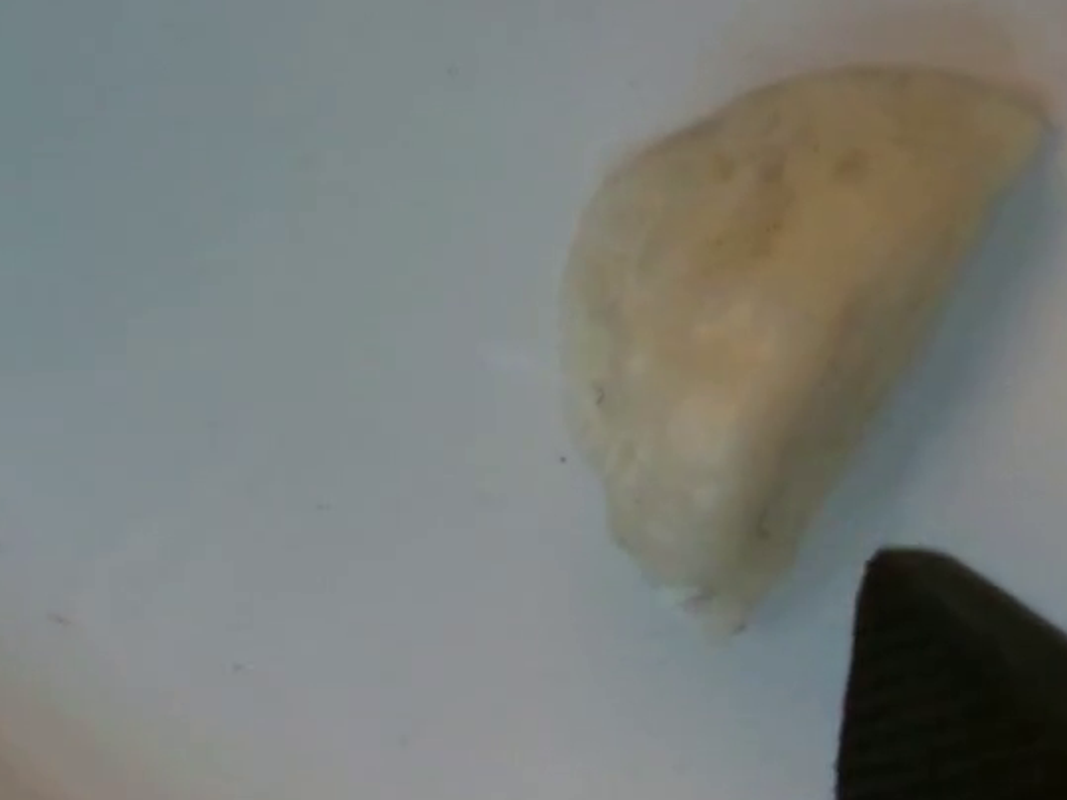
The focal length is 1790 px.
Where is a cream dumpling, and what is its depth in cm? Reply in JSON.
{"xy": [778, 313], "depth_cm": 17.0}
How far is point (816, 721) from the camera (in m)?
0.189
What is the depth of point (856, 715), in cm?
11.5
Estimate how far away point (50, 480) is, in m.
0.217
